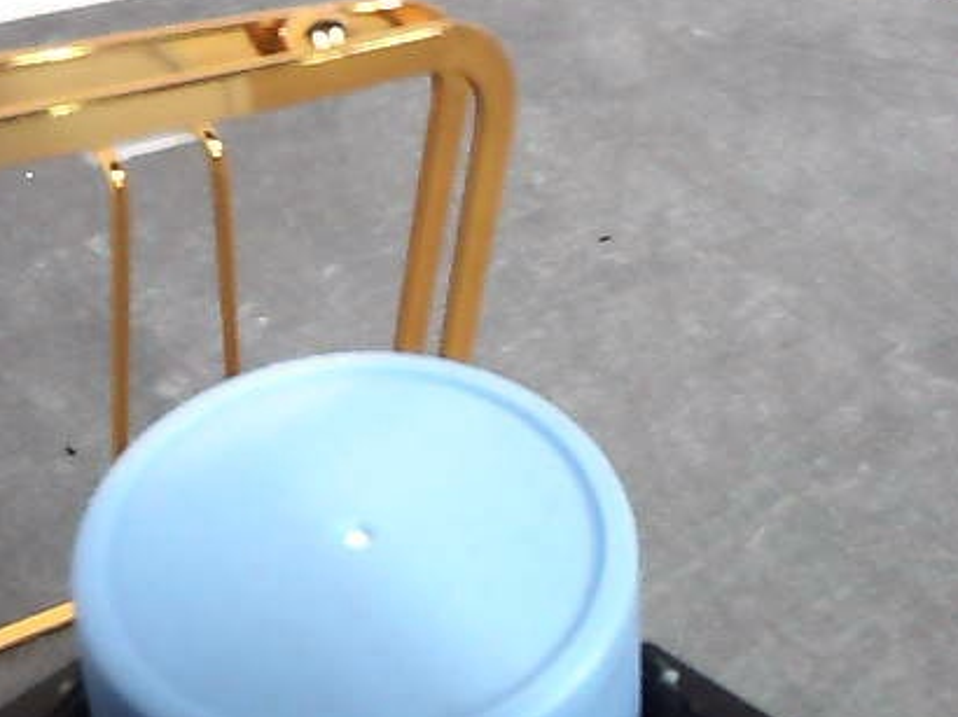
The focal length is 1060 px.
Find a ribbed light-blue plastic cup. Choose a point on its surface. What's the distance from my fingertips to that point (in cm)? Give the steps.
Where the fingertips would meet: pixel (369, 685), depth: about 13.3 cm
Ribbed light-blue plastic cup: pixel (356, 573), depth: about 9.7 cm
Ahead = object depth - fingertip depth = 9.7 - 13.3 = -3.6 cm
Right of the fingertips: about -0.1 cm
Down from the fingertips: about -1.7 cm
Straight-line distance = sqrt(ahead^2 + right^2 + down^2) = sqrt((-3.6)^2 + (-0.1)^2 + (-1.7)^2) = 4.0 cm
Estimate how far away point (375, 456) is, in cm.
10.7
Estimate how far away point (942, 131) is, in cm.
50.1
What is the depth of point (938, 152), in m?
0.486
